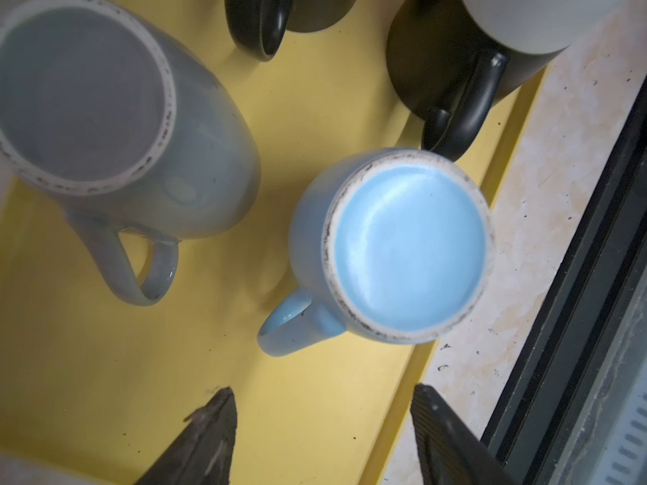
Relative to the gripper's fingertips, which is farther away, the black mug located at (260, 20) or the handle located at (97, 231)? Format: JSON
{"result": "black mug"}
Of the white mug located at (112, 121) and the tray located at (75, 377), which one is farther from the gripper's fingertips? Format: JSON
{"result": "tray"}
